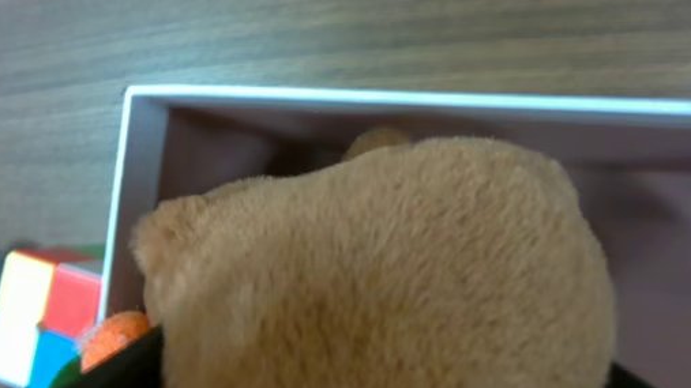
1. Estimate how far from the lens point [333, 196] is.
7.4 centimeters.
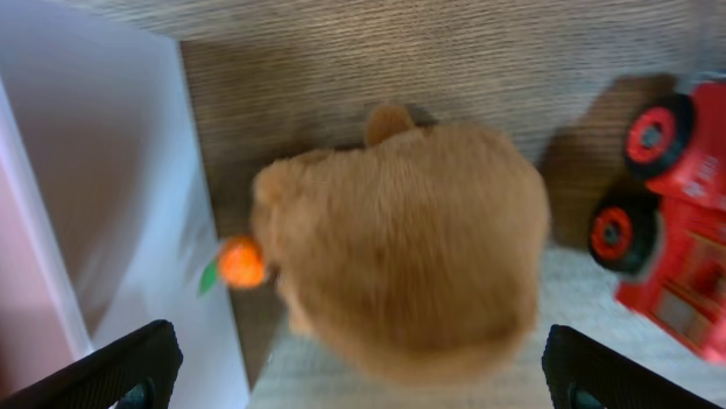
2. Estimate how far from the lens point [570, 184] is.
17.8 centimeters.
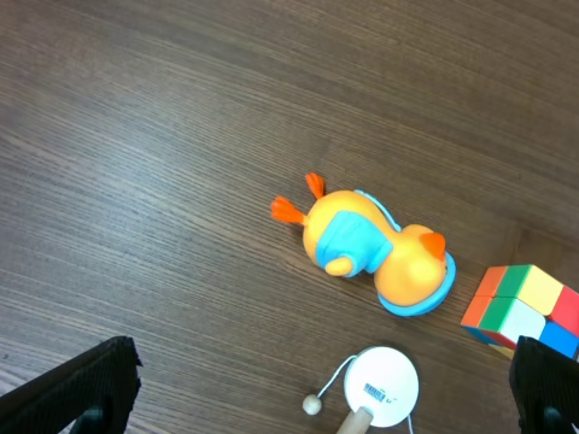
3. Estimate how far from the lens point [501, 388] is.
26.4 centimeters.
